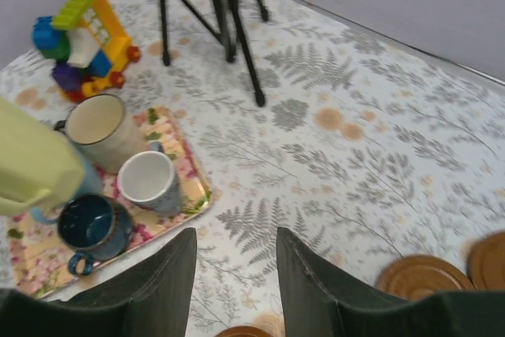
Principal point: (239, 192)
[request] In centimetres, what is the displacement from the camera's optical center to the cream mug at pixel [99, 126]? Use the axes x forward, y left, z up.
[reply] (45.3, 19.4, 9.3)
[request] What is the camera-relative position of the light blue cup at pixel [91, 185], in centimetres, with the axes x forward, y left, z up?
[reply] (46.0, 20.8, 1.0)
